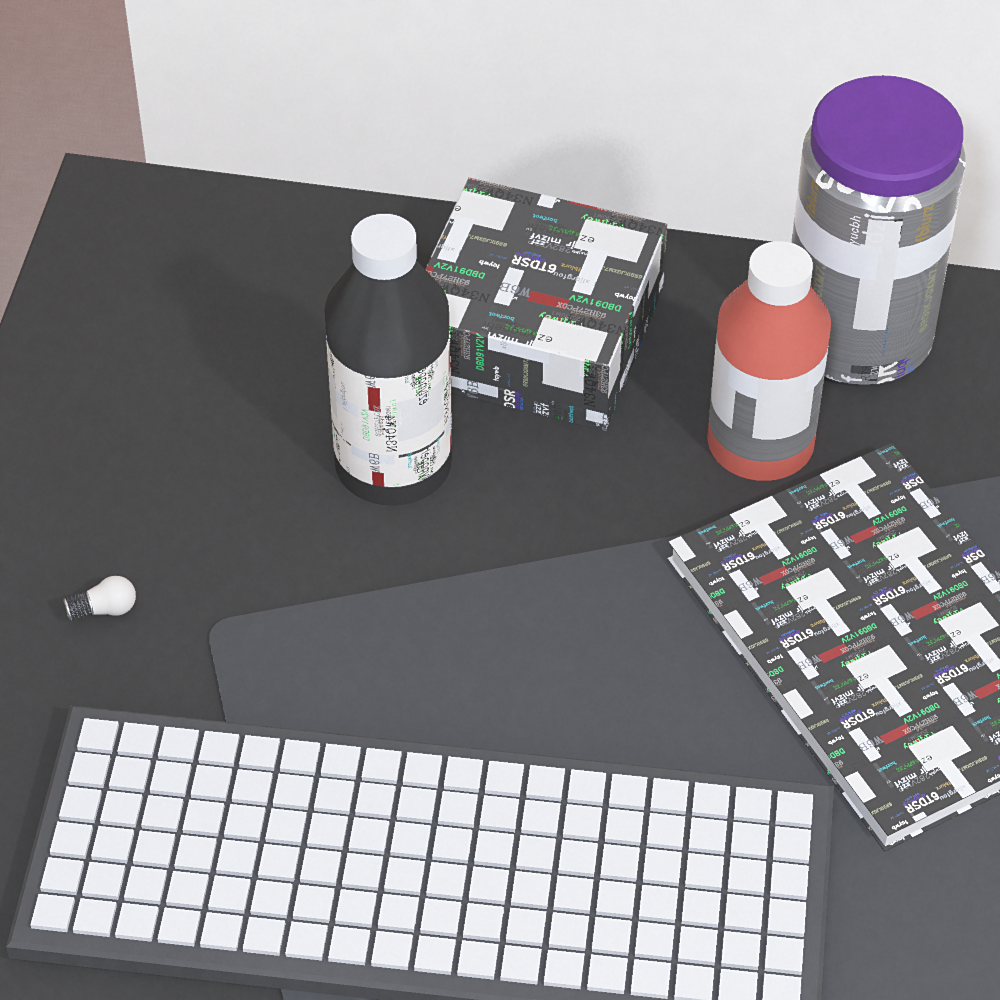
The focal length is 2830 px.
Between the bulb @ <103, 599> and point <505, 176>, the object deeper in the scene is point <505, 176>.
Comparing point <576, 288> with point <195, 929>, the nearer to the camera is point <195, 929>.
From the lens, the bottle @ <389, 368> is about 1.3 m away.
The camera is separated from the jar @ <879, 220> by 1.4 m.
